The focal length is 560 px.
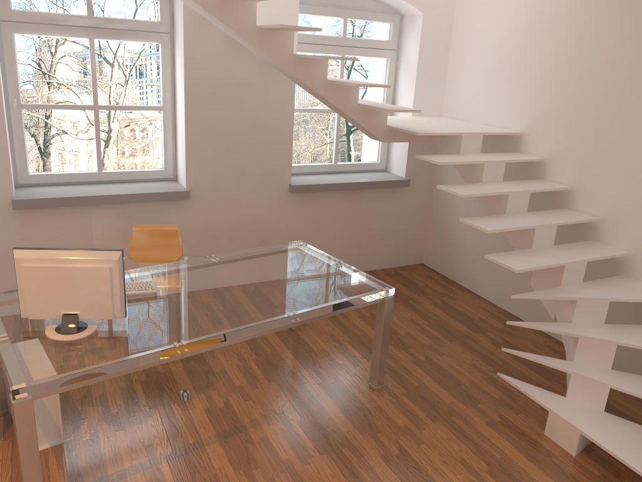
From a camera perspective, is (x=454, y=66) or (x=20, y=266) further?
(x=454, y=66)

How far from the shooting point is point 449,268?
5888 mm

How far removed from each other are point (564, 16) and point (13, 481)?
484cm

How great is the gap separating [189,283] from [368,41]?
328 cm

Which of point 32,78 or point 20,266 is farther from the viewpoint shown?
point 32,78

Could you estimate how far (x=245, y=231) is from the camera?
5171 millimetres

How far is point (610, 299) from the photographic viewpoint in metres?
3.67

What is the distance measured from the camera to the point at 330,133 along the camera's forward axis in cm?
762

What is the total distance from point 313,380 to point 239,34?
2495 millimetres

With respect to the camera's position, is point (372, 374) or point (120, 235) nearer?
point (372, 374)

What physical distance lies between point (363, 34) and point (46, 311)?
5.86 metres

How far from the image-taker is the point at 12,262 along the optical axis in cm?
434

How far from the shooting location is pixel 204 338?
9.35ft

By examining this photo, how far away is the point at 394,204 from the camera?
586cm

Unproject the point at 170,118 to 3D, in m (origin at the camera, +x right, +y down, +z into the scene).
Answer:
(-1.32, -1.07, 4.87)

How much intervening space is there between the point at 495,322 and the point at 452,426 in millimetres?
1684

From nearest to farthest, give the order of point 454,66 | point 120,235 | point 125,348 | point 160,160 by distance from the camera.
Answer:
point 125,348
point 120,235
point 454,66
point 160,160

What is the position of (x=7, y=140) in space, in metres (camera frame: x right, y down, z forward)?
(-2.32, -0.74, 4.11)

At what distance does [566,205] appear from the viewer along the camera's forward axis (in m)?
4.52

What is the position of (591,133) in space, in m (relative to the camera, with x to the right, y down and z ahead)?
(2.07, -0.82, 4.25)

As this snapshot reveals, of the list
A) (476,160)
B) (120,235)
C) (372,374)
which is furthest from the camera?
(120,235)

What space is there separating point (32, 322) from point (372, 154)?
4.25 m

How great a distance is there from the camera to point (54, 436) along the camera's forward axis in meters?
3.12
